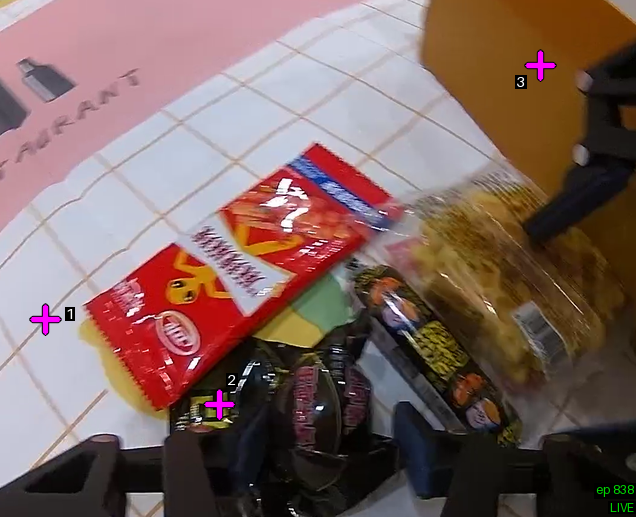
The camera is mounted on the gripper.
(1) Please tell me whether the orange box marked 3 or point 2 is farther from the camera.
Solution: The orange box marked 3.
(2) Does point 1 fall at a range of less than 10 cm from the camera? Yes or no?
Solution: No.
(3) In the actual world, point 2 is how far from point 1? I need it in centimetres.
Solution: Approx. 9.6 cm.
